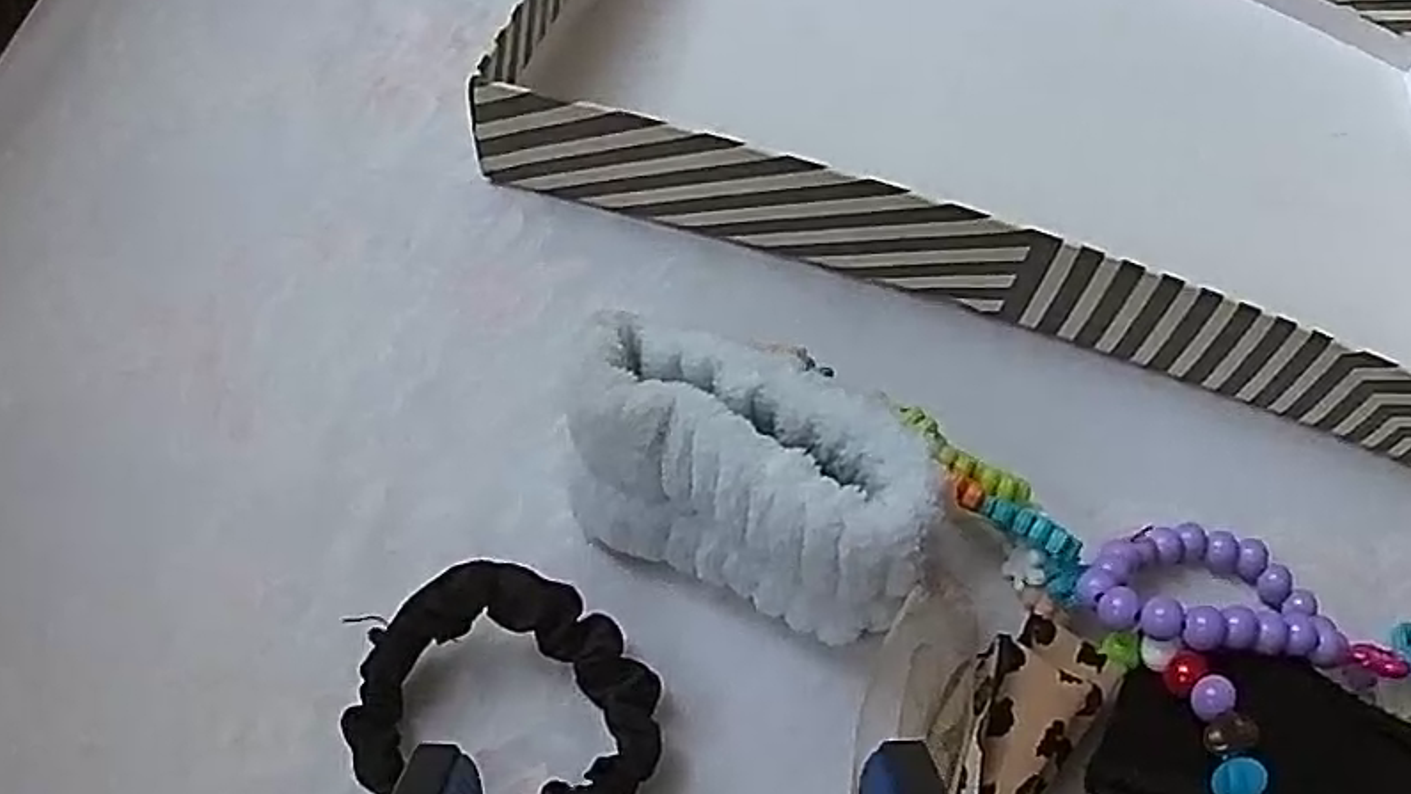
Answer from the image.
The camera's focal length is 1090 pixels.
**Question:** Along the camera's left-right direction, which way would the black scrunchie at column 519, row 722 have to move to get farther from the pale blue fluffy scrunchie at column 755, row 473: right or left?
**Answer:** left

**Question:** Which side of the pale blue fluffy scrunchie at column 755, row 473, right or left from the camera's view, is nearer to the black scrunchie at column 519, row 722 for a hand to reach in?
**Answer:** left

